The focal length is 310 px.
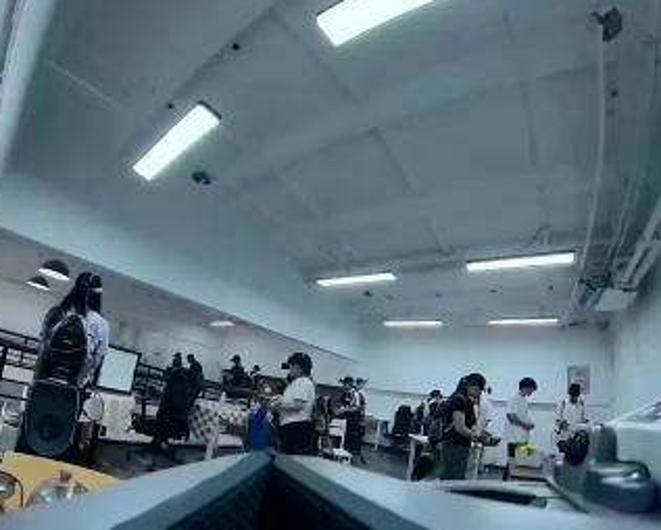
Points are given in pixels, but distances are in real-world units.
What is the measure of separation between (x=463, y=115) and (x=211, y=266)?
3848mm

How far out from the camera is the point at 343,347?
22.126 ft

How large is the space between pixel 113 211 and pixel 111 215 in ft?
0.218

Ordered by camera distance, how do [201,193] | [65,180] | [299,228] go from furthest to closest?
[299,228]
[201,193]
[65,180]

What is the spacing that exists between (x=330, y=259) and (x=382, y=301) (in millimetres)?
1432

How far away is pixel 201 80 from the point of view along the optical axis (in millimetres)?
2645

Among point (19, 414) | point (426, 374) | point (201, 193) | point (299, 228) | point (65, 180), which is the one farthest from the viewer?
point (426, 374)

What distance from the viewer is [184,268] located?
13.862 feet

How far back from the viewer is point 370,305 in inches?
253.32

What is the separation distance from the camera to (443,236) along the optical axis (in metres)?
4.880

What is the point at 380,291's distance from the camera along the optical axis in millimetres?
6352

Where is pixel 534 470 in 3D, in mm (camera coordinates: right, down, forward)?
(1894, 1722, 2278)

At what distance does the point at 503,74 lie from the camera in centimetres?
242.0

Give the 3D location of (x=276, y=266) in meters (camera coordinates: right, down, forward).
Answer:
(-1.015, 0.010, 5.886)

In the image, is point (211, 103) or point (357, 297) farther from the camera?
point (357, 297)

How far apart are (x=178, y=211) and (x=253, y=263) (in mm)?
1639

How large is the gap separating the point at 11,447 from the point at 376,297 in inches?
242.24

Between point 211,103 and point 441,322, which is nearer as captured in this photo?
point 211,103

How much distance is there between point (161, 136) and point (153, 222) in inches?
80.03

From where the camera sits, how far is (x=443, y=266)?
5376 mm

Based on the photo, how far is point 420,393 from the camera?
19.004 feet

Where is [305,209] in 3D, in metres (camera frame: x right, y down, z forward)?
(-0.355, -0.814, 4.617)

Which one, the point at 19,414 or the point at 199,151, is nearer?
the point at 19,414
